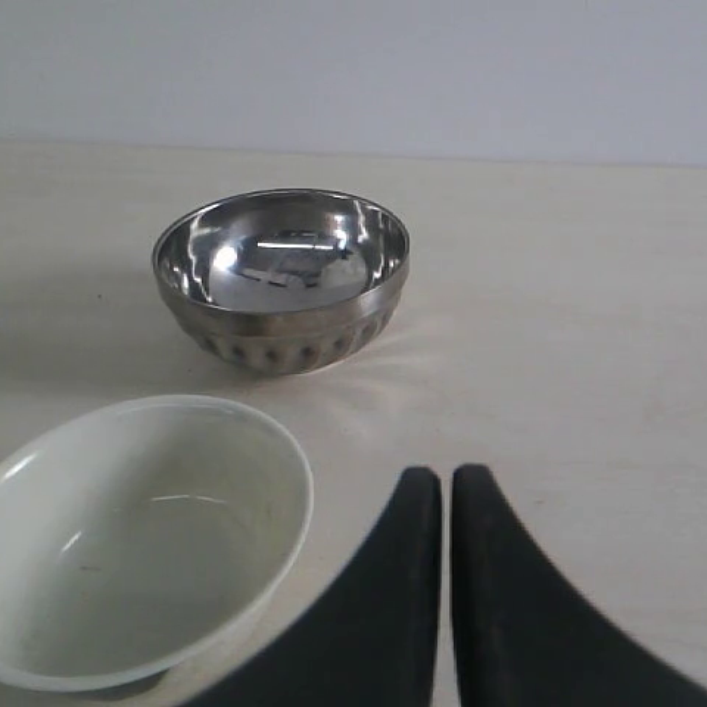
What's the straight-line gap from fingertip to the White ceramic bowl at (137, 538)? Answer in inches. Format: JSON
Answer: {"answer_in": 9}
